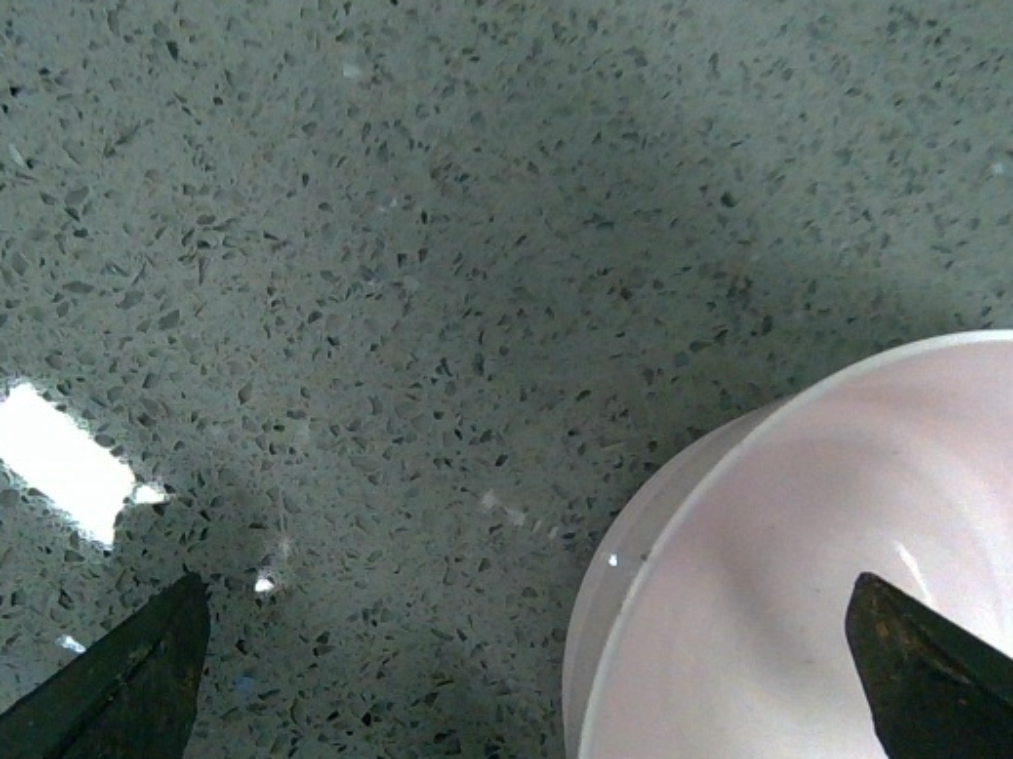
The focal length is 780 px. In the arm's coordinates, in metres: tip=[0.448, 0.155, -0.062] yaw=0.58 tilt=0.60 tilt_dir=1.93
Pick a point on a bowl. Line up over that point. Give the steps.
Bowl: at (801, 625)
Spot straight below the gripper: (463, 560)
Error right in the picture ≈ 0.064 m
Error up in the picture ≈ -0.012 m
Picture right, in the arm's axes = (cos(yaw), sin(yaw)) = (cos(0.58), sin(0.58)) = (0.836, 0.548)
Picture up, in the arm's axes = (-sin(yaw), cos(yaw)) = (-0.548, 0.836)
Move = error right × picture right + error up × picture up = 0.064 × (0.836, 0.548) + (-0.012) × (-0.548, 0.836) = (0.060, 0.025) m
New position = tip + move = (0.448, 0.155) + (0.060, 0.025) = (0.508, 0.180) m
Length of the move = √(0.060² + 0.025²) = 0.065 m
Lined up before the move (within 0.02 m)? 0.065 ≥ 0.02, so no
